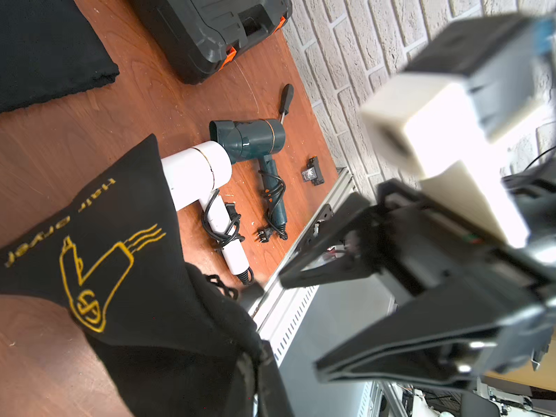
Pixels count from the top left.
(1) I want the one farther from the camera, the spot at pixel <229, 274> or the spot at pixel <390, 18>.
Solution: the spot at pixel <390, 18>
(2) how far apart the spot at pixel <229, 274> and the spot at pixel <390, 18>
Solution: roughly 655 millimeters
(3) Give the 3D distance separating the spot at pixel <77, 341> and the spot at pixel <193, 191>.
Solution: roughly 197 millimeters
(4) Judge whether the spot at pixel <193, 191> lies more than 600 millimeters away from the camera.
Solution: nope
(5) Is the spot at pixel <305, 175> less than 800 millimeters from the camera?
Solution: yep
